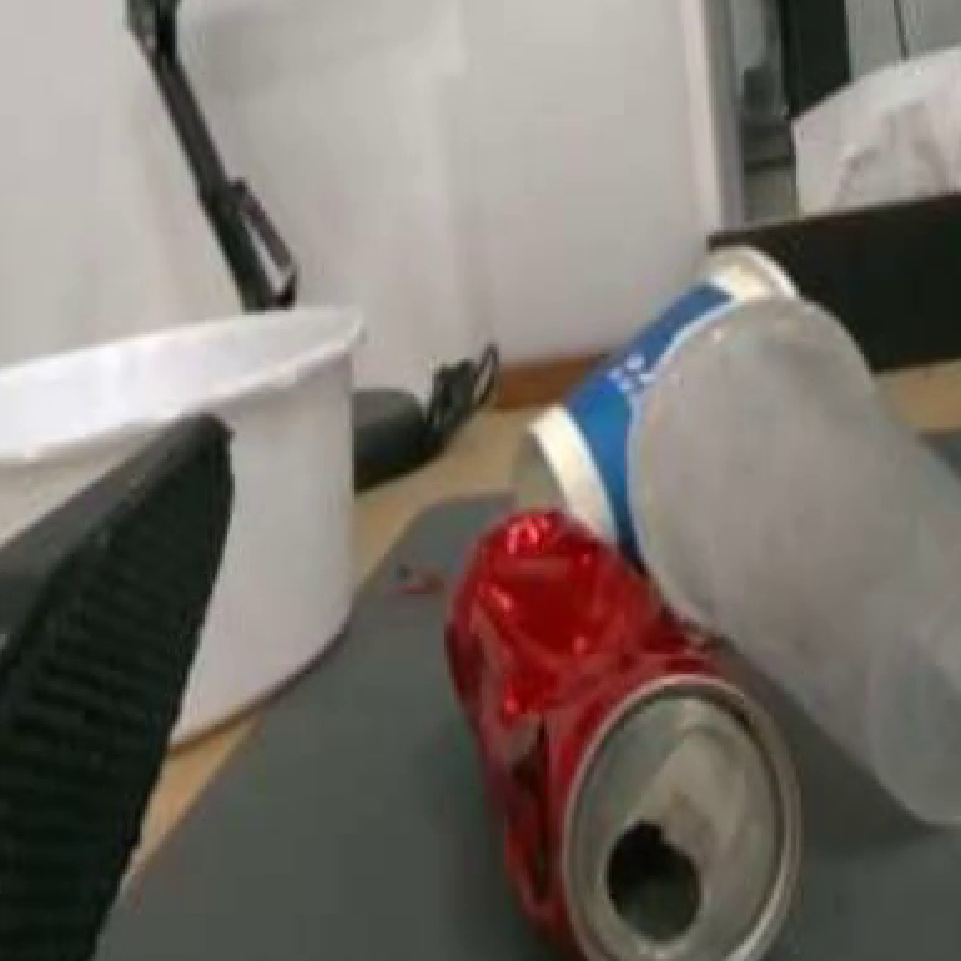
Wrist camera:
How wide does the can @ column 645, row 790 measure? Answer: 6.5 cm
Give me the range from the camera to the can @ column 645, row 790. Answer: 25.1 cm
